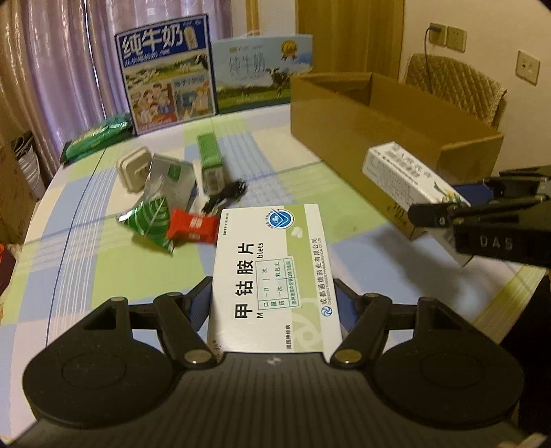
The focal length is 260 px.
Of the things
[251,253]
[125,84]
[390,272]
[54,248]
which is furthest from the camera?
[125,84]

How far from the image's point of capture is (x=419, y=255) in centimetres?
27.2

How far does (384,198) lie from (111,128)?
0.620 m

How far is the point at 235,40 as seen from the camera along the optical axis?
50.4cm

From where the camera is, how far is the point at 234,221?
17.2 cm

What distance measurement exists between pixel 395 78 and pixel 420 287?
3.331 ft

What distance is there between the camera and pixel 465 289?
0.753 feet

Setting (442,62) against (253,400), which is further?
(442,62)

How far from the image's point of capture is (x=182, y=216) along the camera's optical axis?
0.306m

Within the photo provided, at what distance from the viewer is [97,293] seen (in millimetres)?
245

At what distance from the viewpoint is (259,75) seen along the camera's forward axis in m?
0.585

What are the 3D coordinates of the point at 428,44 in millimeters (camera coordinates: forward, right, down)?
(676, 595, -676)

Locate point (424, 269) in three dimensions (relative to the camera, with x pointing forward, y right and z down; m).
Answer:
(0.257, 0.174, 0.057)

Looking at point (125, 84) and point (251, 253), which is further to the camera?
point (125, 84)

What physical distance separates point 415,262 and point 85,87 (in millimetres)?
1666

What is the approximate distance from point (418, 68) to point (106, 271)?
1.080 m

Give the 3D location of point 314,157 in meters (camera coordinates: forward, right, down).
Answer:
(0.447, 0.074, -0.113)

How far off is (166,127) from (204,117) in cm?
10.2

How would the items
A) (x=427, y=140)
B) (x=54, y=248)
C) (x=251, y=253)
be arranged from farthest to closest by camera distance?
(x=54, y=248), (x=427, y=140), (x=251, y=253)

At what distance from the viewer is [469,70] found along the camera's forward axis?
0.541 metres

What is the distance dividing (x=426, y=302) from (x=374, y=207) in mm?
274

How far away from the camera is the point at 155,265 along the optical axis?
0.911ft

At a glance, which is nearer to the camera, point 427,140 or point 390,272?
point 427,140
